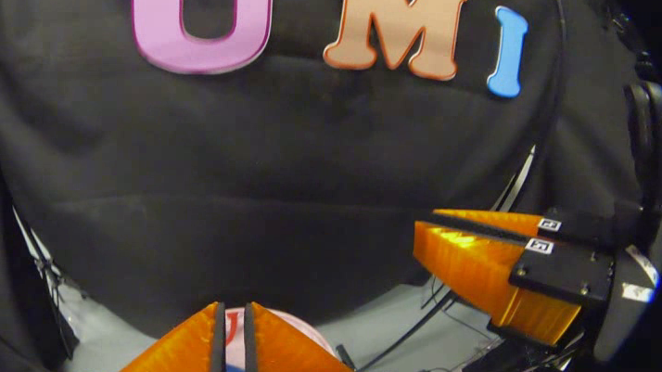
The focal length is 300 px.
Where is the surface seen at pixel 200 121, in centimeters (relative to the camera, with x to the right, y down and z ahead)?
(-21.1, -12.4, 44.7)

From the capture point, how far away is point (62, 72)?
309 mm

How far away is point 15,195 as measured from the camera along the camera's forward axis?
36.7 centimetres

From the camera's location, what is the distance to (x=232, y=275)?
64.1 centimetres

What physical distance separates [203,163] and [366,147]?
30.9 centimetres

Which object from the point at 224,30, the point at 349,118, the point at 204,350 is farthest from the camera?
the point at 349,118

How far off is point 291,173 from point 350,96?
19.4 centimetres

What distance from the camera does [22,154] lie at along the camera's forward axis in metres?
0.34

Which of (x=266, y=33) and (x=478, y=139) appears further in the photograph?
(x=478, y=139)

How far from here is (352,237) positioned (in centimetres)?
64.0

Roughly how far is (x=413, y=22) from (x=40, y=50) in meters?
0.63

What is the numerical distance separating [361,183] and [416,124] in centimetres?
17.3

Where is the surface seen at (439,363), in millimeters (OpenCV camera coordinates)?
(441, 663, 812)

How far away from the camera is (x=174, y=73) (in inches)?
15.31

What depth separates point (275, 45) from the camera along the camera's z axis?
408 millimetres

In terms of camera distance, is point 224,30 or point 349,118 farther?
point 349,118

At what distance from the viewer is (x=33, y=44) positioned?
255 millimetres
